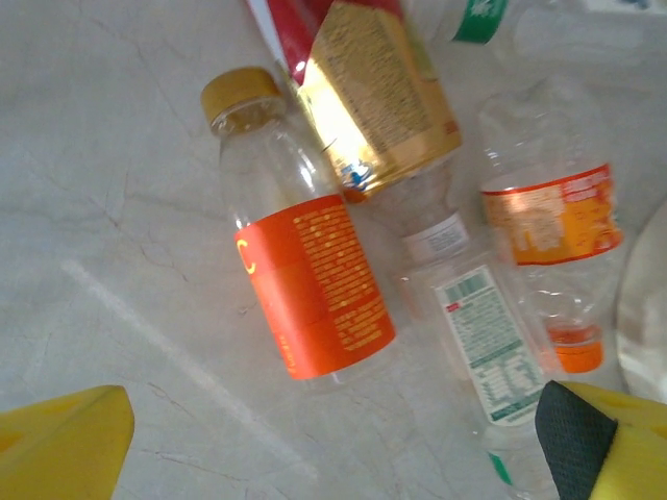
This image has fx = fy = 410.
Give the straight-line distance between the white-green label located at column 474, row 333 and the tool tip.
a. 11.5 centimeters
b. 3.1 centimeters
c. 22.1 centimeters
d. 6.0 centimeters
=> a. 11.5 centimeters
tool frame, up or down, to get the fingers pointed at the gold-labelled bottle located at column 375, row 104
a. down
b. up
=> b. up
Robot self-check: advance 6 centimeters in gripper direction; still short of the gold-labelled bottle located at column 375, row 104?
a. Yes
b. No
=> a. Yes
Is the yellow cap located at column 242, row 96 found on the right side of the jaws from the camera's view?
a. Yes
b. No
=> b. No
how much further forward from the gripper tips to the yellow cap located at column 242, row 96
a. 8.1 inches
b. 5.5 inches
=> b. 5.5 inches
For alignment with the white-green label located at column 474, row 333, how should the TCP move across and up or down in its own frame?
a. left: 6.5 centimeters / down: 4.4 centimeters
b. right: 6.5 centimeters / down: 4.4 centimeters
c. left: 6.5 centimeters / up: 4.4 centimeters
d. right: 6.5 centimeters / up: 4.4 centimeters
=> b. right: 6.5 centimeters / down: 4.4 centimeters
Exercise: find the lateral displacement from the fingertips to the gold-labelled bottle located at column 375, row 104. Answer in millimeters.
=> Right: 18 millimeters
